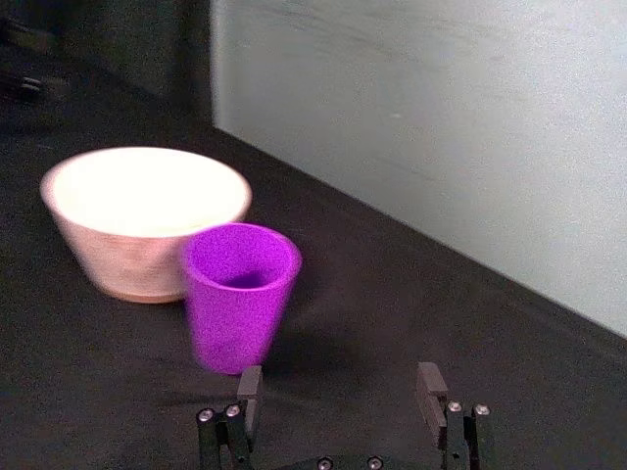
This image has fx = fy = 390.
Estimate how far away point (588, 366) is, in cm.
32.8
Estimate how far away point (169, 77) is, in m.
0.91
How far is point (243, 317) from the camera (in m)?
0.21
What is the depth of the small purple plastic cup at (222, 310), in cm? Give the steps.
Real size ~ 9.7 cm
Endpoints: (202, 365), (254, 225)
Size in the image = sqrt((254 - 202)**2 + (365 - 225)**2) = 149 px
Distance = focal length * real size / size in the image = 390 * 9.7 / 149 = 25.4 cm
